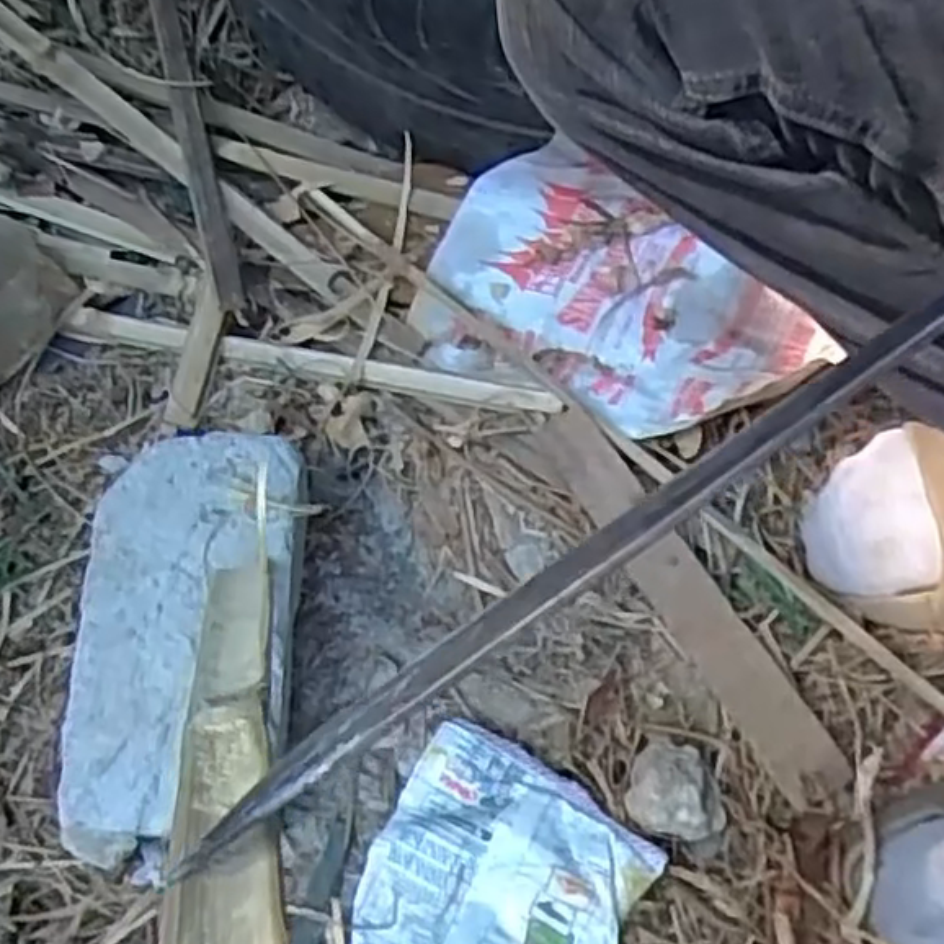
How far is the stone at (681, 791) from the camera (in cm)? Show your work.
Endpoints: (666, 737), (666, 839)
Real span: about 5.0 cm
Span in pixels = 839 - 737 = 102 px
Focal length: about 1050 px
Depth = focal length * real span / span in pixels = 1050 * 5.0 / 102 = 51.5 cm
